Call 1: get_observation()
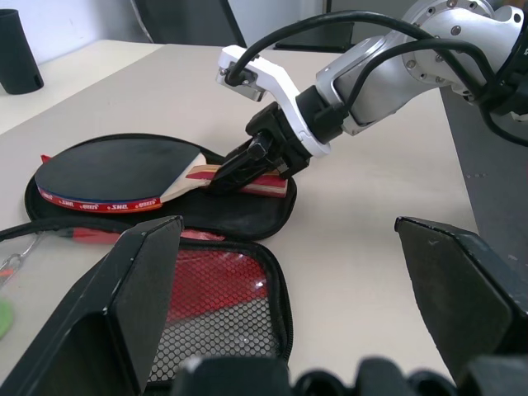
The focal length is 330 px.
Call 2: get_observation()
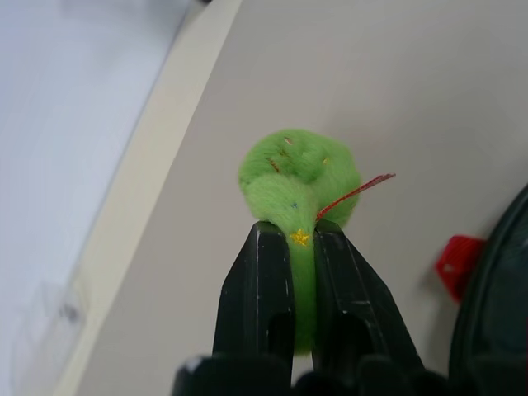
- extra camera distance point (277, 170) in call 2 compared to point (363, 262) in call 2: 2.7 cm.
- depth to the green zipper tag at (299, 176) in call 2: 10.0 cm.
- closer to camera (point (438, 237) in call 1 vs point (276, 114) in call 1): Point (438, 237) in call 1.
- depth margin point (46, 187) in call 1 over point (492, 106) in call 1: 7.1 cm.
